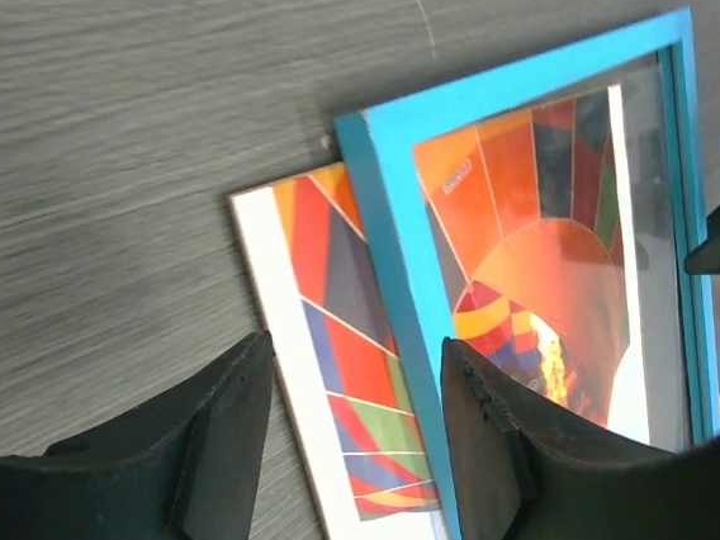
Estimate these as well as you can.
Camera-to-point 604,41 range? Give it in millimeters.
333
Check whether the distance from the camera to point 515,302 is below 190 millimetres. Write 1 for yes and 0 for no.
0
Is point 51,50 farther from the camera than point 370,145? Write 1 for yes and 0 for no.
0
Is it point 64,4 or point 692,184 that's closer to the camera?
point 64,4
